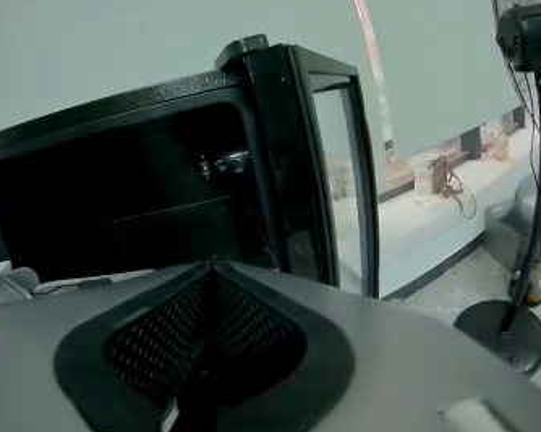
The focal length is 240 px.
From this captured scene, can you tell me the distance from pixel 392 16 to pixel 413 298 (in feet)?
4.058

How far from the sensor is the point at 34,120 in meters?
0.159

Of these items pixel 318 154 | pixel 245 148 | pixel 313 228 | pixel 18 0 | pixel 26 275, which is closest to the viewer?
pixel 26 275

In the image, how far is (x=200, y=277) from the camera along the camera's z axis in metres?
0.103

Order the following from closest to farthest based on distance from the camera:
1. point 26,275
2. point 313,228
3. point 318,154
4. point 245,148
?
point 26,275
point 318,154
point 313,228
point 245,148

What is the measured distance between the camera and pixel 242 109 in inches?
8.54

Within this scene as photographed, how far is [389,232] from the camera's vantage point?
3.256ft

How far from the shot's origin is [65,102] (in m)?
0.607

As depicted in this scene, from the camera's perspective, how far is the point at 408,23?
2.836 feet

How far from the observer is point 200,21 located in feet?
2.103

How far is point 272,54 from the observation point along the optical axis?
0.160 m

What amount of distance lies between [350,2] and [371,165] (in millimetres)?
808

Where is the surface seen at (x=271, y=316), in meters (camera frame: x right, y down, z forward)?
(0.001, 0.034, 0.084)

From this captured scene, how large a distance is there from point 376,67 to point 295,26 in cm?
39.3

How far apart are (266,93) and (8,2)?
4.033 feet

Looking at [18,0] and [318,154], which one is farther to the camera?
[18,0]

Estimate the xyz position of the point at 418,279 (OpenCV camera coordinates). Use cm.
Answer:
(64.6, 29.6, 106.1)

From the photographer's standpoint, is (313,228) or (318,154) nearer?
(318,154)

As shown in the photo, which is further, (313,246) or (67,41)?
(67,41)

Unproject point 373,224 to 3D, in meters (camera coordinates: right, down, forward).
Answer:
(0.221, 0.023, 0.536)

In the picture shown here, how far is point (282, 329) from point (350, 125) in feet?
1.495

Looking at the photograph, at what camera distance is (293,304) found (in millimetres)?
85

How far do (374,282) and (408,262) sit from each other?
0.526m
